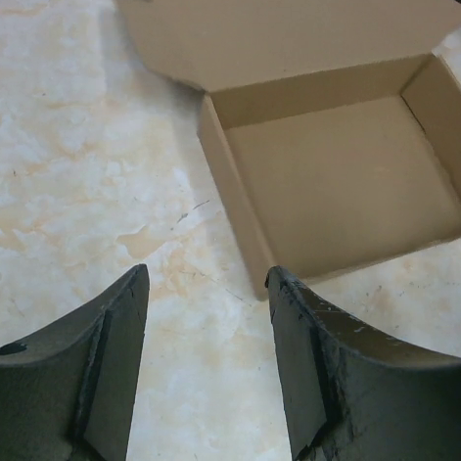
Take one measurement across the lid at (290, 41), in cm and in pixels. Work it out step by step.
Physical size ≈ 32.2 cm
Endpoints: (134, 41), (438, 41)
Size in the image = 438 − 134 = 304 px
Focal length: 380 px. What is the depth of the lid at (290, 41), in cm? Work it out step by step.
Depth = focal length × physical size / size in the image = 380 × 32.2 / 304 = 40.3 cm
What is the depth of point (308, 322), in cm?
9.1
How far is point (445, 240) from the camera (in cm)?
38.6
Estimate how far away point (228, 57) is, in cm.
36.8
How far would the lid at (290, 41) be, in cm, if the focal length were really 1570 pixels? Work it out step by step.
Depth = focal length × physical size / size in the image = 1570 × 32.2 / 304 = 166.3 cm
